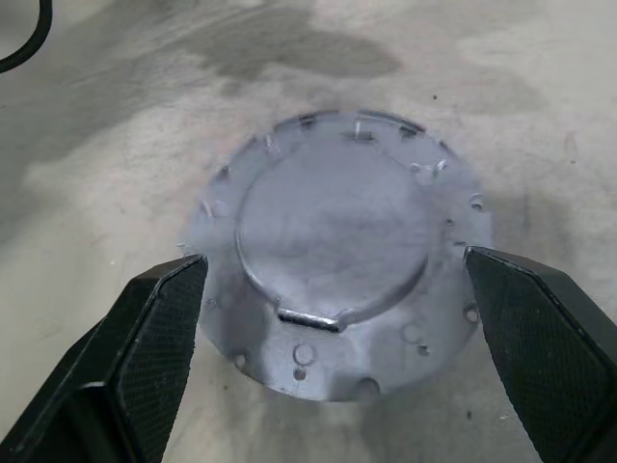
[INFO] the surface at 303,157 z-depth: 5 inches
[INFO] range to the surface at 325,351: 4 inches
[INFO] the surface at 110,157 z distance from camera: 9 inches
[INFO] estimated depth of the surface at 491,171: 7 inches
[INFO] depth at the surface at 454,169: 5 inches
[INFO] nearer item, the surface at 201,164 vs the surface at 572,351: the surface at 572,351
